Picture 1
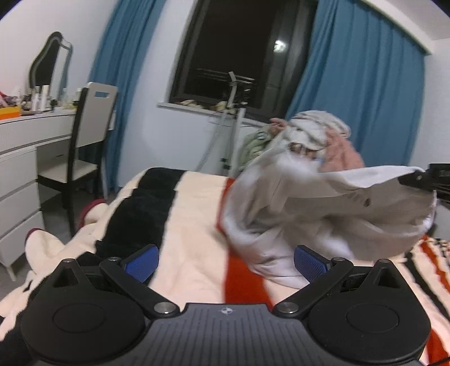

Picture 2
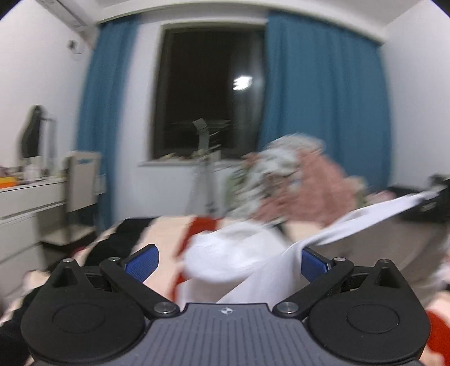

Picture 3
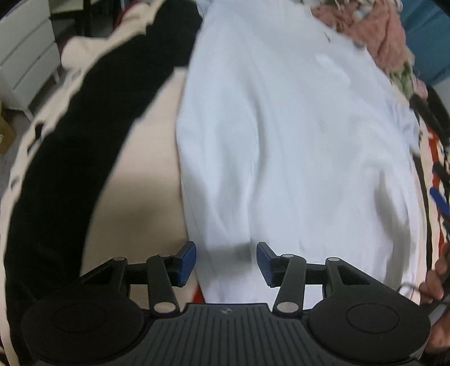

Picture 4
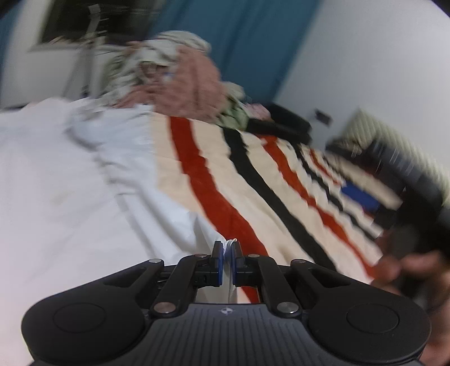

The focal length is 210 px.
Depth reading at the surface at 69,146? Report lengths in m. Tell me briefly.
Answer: The depth of the surface at 69,146 is 0.34 m.
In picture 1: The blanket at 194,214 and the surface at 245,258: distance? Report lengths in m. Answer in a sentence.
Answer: The 3D distance between the blanket at 194,214 and the surface at 245,258 comes to 0.16 m.
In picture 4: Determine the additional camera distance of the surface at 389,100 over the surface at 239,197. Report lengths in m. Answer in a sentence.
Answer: Compared with the surface at 239,197, the surface at 389,100 is farther from the lens by 0.58 m.
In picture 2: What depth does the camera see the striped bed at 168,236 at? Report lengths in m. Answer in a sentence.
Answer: The z-distance from the camera to the striped bed at 168,236 is 0.52 m.
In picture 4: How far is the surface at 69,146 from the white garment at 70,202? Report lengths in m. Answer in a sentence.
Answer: distance from the surface at 69,146 to the white garment at 70,202 is roughly 0.18 m
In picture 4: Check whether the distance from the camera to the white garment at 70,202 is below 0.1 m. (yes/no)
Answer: No
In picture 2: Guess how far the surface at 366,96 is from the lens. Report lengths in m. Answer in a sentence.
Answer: The z-distance from the camera to the surface at 366,96 is 1.50 m.
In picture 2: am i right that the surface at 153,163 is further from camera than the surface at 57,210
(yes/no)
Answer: Yes
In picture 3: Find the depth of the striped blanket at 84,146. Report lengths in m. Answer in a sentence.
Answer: The striped blanket at 84,146 is at a depth of 0.15 m.
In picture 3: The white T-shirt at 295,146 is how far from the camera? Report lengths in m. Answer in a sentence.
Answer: The estimated depth of the white T-shirt at 295,146 from the camera is 0.24 m.
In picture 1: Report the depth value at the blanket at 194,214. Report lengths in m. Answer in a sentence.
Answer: The blanket at 194,214 appears at a camera distance of 0.43 m.
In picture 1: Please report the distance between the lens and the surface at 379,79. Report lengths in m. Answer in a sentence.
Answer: The surface at 379,79 has a depth from the camera of 1.24 m.
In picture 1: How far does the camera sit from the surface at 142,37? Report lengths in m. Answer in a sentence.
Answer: Looking through the camera, the surface at 142,37 is about 1.26 m away.
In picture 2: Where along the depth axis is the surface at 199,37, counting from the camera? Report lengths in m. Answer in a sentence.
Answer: From where the picture was taken, the surface at 199,37 is about 1.63 m away.
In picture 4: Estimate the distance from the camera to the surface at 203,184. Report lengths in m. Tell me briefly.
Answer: The surface at 203,184 sits 0.48 m from the camera.
